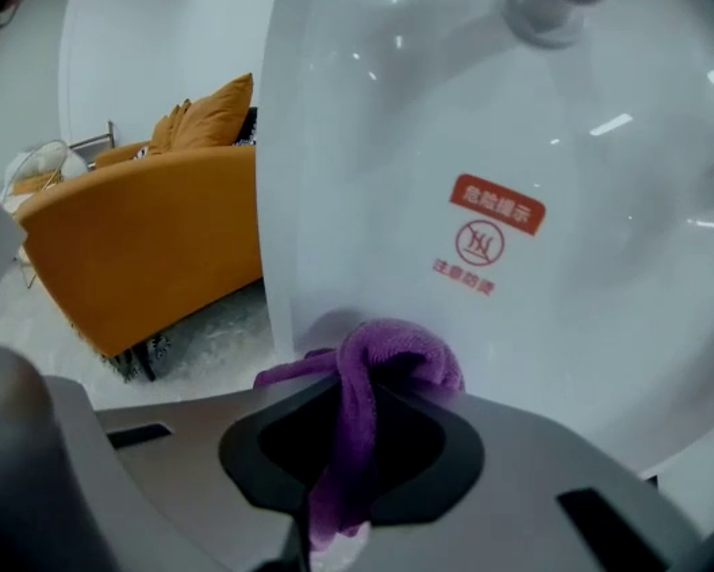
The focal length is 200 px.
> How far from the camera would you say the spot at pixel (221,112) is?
~14.8 in
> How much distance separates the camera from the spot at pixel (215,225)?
~17.0 in
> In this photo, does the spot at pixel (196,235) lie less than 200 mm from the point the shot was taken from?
no
